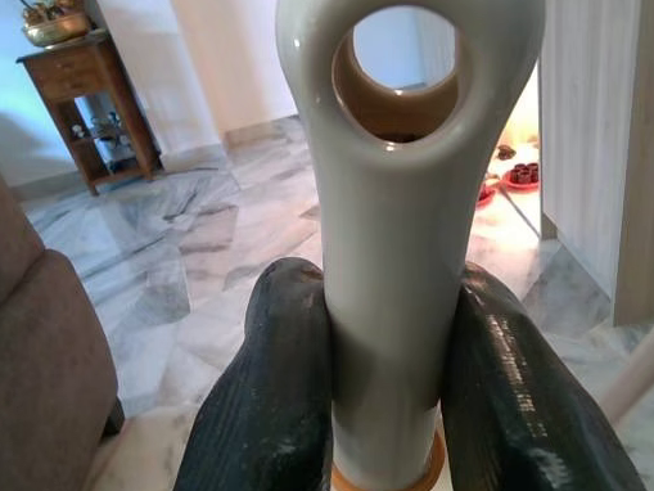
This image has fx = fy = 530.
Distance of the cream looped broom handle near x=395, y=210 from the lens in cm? 6.5cm
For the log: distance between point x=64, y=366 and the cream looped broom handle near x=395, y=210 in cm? 99.7cm
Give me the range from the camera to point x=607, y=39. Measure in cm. 89.1cm
